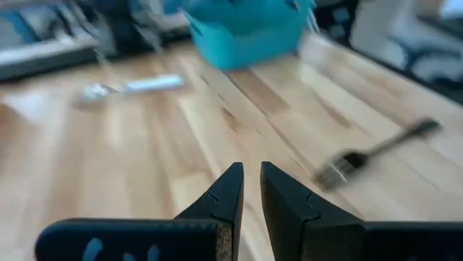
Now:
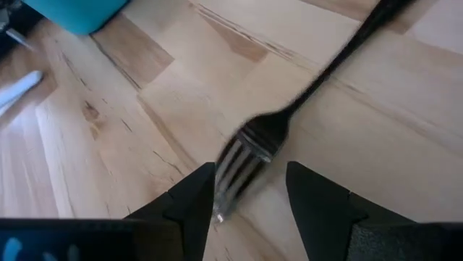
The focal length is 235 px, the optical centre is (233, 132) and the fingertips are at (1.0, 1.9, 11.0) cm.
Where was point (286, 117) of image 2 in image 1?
[367, 156]
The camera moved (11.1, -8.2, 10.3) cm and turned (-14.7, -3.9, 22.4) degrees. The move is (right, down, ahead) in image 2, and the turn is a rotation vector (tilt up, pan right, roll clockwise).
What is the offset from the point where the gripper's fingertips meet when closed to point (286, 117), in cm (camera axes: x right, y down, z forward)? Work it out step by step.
Match in image 1: (367, 156)
Lens distortion: small
With the camera's turn undone = (367, 156) rotated by (14.7, 3.9, -22.4) degrees = (381, 36)
Parallax in x = 381 - 286 = 95 px
Pixels from centre = 381 - 233 = 148 px
Depth = (focal length × move right - pixels from centre × move ahead) / parallax = (235 × 11.1 - 148 × 10.3) / 95 = (2608.5 - 1524.4) / 95 = 1084.1 / 95 = 11.4 cm
Right of the camera = (x - centre x) × depth / focal length = (286 - 233) × 11.4 / 235 = 2.6 cm
Down from the camera = (y - centre y) × depth / focal length = (117 - 132) × 11.4 / 235 = -0.7 cm
From the fingertips = (right, down, depth) - fingertips = (2.6, -0.7, 11.4) - (1.0, 1.9, 11.0) = (1.6, -2.6, 0.4) cm
Between the fingers? no
